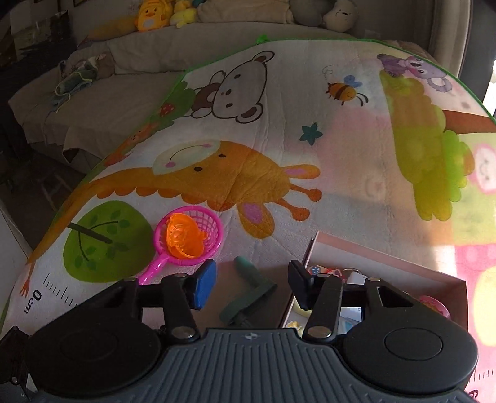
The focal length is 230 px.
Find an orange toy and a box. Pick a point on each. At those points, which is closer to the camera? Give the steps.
Orange toy: at (183, 239), depth ≈ 25.8 cm
Box: at (384, 262), depth ≈ 20.0 cm
Comparison: 20.0 < 25.8
Closer: box
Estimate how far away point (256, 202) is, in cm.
32.4
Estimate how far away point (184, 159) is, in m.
0.40
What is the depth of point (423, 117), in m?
0.28
